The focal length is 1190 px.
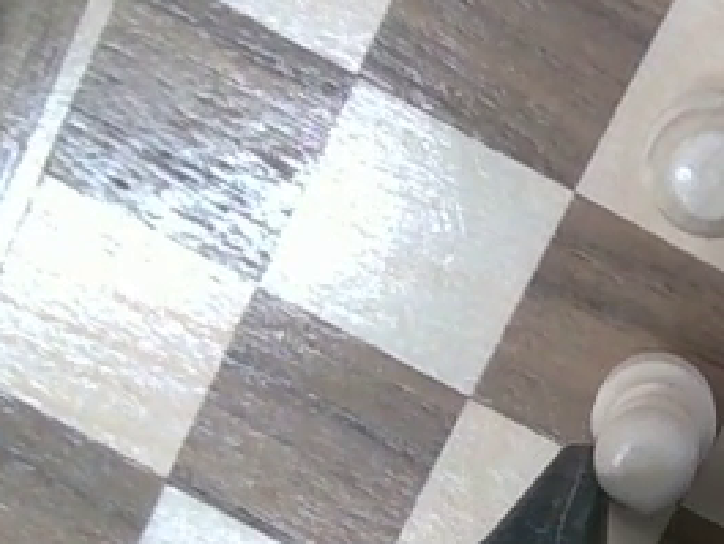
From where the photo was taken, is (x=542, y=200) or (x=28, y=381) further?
(x=28, y=381)

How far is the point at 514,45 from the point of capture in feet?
0.488

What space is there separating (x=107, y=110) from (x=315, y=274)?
33 mm

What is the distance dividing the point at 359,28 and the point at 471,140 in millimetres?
19

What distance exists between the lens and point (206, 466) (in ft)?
0.547

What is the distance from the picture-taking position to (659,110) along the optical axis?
144 mm

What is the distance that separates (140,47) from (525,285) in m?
0.056

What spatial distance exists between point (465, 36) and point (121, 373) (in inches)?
2.48

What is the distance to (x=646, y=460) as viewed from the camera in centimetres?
13.7

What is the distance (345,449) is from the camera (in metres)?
0.161

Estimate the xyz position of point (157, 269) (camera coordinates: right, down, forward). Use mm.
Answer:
(-25, 0, 165)

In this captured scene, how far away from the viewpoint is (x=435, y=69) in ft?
0.499

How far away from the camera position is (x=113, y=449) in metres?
0.170

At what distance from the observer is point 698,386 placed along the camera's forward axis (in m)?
0.143

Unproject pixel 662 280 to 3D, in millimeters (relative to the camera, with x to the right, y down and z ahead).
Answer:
(37, 1, 147)

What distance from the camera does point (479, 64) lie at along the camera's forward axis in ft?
0.493

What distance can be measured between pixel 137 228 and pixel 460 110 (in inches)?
1.75

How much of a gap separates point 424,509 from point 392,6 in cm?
6.4

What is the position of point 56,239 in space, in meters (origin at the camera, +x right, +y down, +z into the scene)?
(-0.037, -0.004, 0.169)
